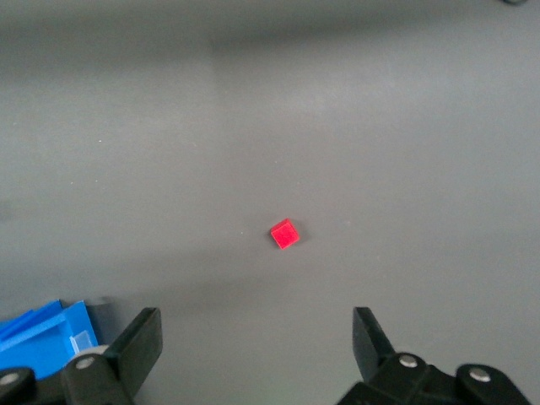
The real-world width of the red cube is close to 0.04 m.
